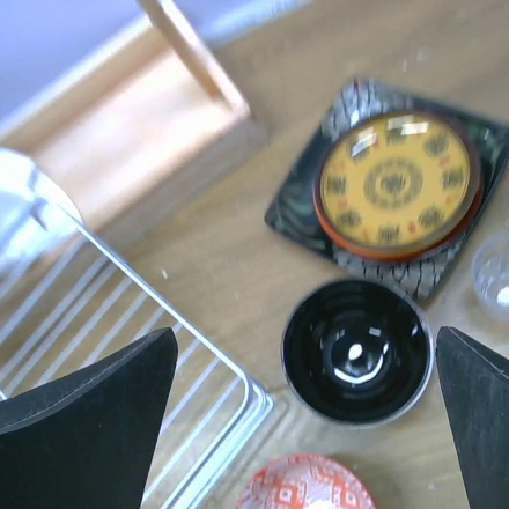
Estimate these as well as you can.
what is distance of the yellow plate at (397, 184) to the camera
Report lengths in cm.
42.7 cm
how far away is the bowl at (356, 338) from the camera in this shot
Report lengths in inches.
15.6 in
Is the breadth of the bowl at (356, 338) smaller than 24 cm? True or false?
True
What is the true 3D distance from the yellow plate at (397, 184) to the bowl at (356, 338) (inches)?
5.9 in
